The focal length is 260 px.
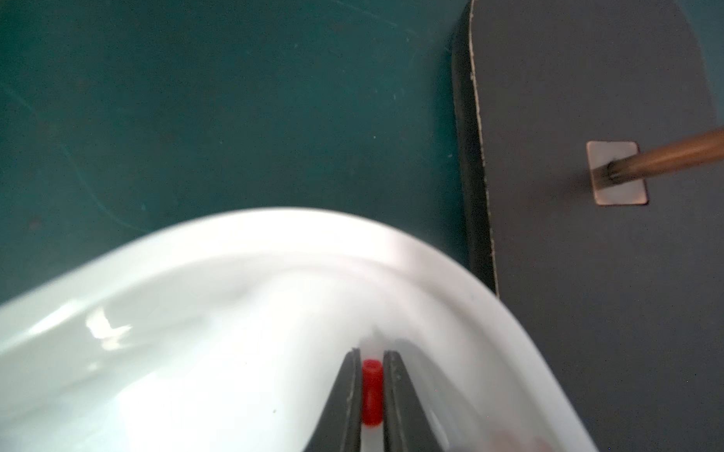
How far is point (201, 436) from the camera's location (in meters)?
0.091

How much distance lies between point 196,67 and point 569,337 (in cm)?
18.8

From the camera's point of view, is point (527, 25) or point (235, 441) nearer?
point (235, 441)

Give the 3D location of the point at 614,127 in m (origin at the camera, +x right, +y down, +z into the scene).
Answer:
(0.111, -0.040, 0.113)

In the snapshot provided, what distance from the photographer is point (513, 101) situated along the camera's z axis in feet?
0.354

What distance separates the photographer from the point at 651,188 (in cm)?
11.3

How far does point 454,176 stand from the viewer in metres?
0.124

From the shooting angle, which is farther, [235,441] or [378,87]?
[378,87]

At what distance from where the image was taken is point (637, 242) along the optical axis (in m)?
0.110

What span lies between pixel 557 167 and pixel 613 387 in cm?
8.4

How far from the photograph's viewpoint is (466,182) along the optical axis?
11.5cm

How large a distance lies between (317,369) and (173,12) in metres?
0.157

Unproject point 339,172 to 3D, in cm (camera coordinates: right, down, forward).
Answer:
(-1.0, -2.3, 11.8)

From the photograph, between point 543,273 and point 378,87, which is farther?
point 378,87

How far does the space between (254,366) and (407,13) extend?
167mm

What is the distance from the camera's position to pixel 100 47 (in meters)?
0.109

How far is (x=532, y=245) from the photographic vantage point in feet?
0.338

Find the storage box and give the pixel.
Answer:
[269,225]
